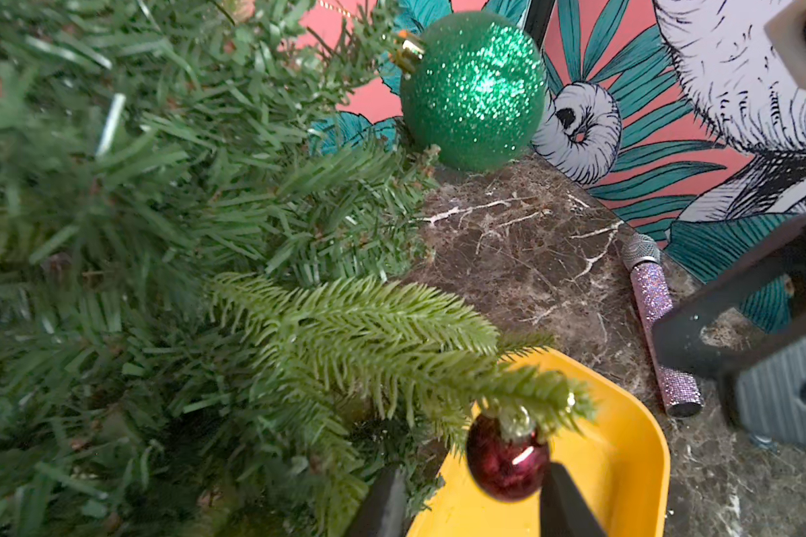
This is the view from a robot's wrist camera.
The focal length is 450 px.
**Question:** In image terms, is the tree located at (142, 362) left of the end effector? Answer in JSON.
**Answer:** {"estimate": true}

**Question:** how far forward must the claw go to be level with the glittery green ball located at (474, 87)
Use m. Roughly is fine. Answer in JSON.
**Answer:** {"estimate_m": 0.10}

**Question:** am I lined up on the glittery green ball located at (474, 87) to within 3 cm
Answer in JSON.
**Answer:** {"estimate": false}

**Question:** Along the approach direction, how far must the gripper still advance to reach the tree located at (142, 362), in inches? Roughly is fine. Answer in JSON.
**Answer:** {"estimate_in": 2}

